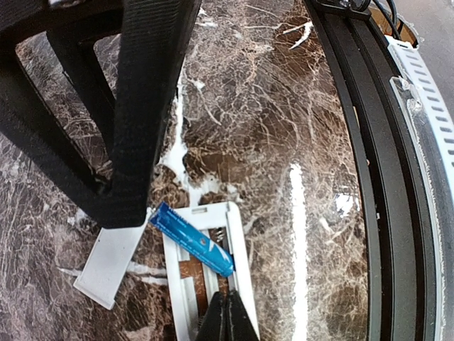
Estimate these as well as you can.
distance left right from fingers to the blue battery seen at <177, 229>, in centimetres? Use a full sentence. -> Measured sideways from the fingers, the position of the blue battery seen at <177, 229> is 2.0 cm left.
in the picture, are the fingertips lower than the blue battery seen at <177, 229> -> Yes.
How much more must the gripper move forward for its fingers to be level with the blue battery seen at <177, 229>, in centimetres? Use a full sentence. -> The remaining forward travel before the fingers are even with the blue battery seen at <177, 229> is 1.6 cm.
